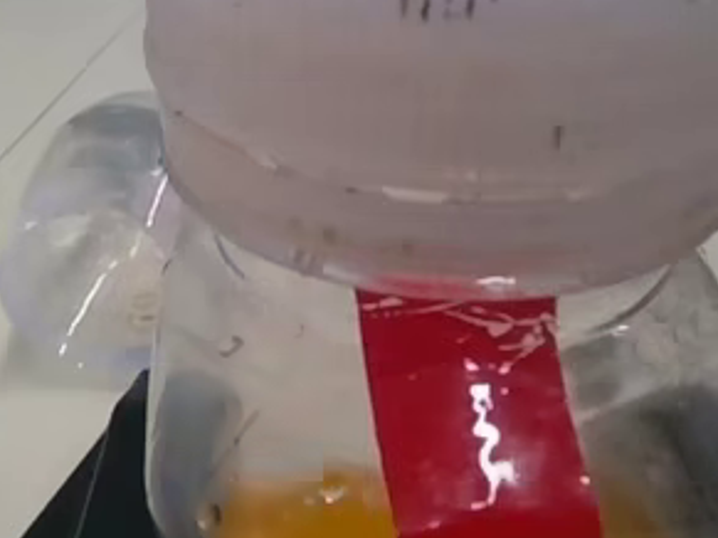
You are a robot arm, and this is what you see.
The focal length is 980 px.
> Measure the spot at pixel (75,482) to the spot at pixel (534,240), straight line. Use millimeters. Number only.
38
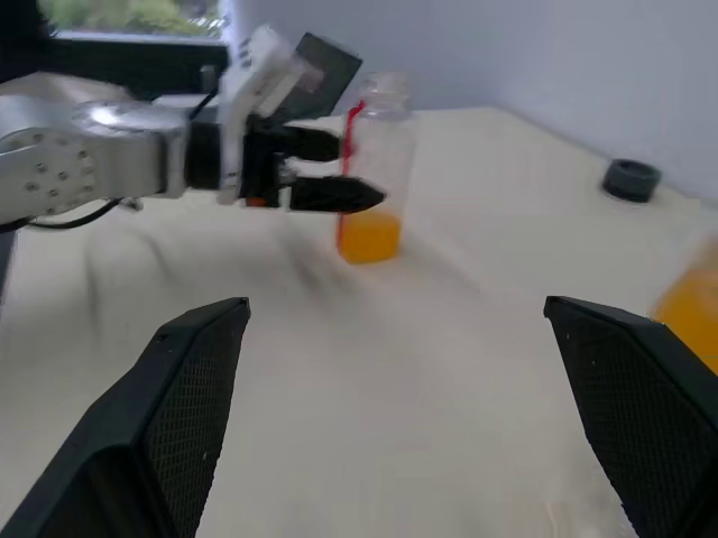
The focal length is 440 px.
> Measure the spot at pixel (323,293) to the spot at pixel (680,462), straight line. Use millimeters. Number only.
299
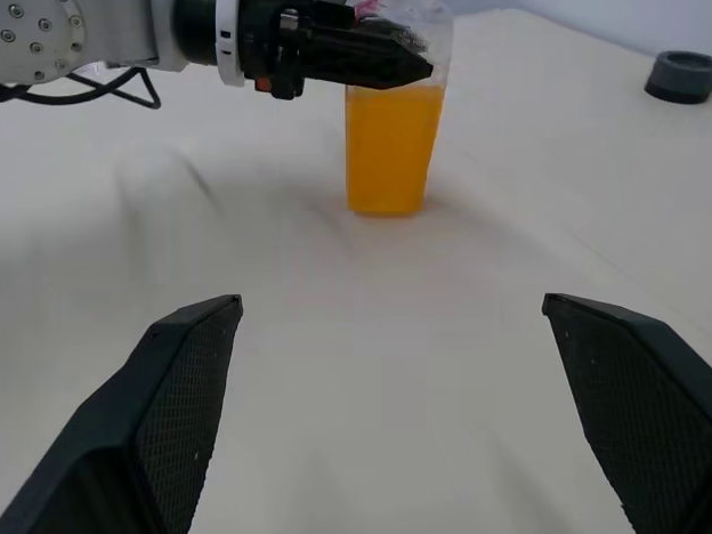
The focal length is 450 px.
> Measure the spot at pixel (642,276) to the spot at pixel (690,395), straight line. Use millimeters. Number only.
248
